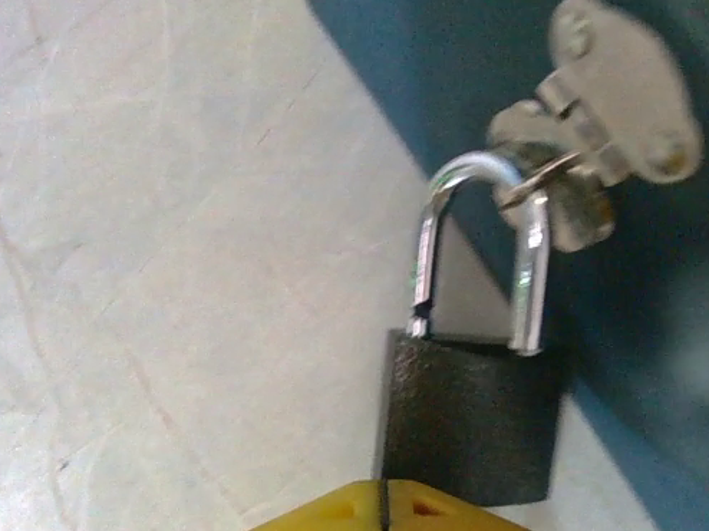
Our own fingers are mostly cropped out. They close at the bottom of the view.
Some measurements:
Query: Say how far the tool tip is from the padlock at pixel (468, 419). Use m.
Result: about 0.021 m
